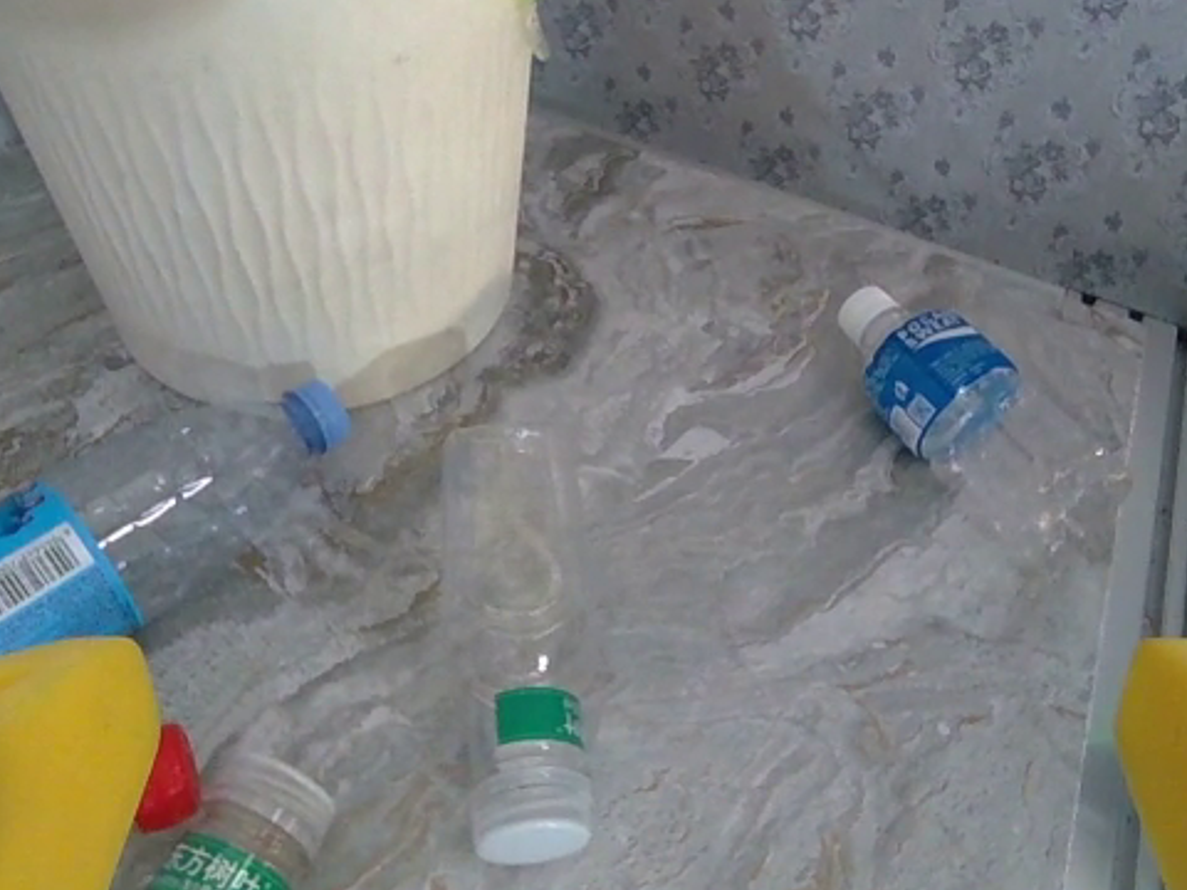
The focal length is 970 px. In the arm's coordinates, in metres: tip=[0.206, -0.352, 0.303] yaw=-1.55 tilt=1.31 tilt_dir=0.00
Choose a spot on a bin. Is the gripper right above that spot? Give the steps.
Bin: pixel (263, 132)
Where the gripper would land: below the image
Error right in the image: about -0.129 m
Error up in the image: about 0.268 m
Image right, in the arm's axes = (cos(yaw), sin(yaw)) = (cos(-1.55), sin(-1.55)) = (0.021, -1.000)
Image up, in the arm's axes = (-sin(yaw), cos(yaw)) = (1.000, 0.021)
Move = error right * image right + error up * image up = -0.129 * (0.021, -1.000) + 0.268 * (1.000, 0.021) = (0.265, 0.135) m
Target = tip + move = (0.206, -0.352) + (0.265, 0.135) = (0.471, -0.217) m
Length of the move = sqrt(0.265^2 + 0.135^2) = 0.297 m
Lined up (within 0.02 m)? 0.297 >= 0.02, so no
